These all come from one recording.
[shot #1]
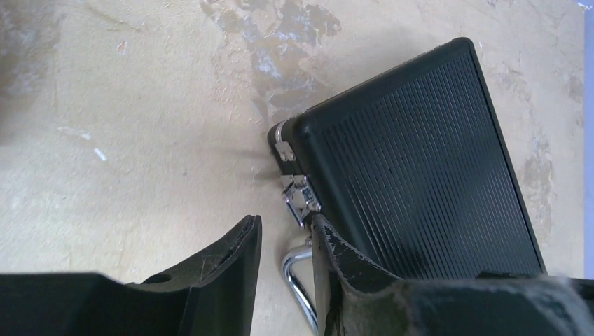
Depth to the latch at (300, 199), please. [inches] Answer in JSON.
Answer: {"value_in": 8.8}
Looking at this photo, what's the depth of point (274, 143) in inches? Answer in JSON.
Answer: {"value_in": 8.9}
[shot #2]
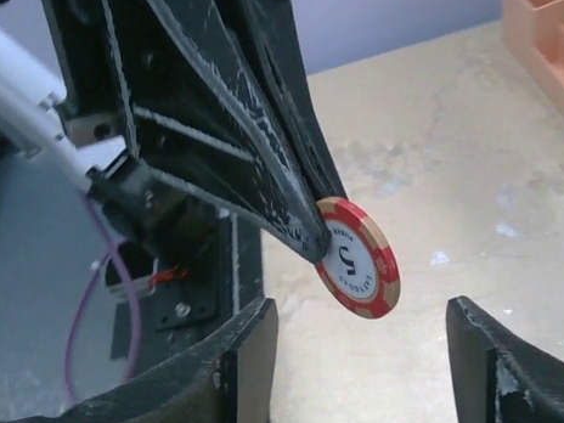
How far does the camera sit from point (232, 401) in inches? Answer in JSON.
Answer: {"value_in": 3.7}
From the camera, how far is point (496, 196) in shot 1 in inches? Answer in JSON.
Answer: {"value_in": 11.0}
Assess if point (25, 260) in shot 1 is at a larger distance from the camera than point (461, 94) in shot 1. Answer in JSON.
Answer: {"value": false}
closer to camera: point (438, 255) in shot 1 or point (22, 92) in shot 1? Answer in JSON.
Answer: {"value": "point (22, 92) in shot 1"}
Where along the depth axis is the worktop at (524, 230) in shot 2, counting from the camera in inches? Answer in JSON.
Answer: {"value_in": 18.7}
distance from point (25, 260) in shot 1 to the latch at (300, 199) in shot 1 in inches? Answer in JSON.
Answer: {"value_in": 6.7}
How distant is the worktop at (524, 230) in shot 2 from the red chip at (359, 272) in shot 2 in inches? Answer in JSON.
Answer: {"value_in": 15.1}
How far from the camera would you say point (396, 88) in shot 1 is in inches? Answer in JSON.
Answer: {"value_in": 8.9}
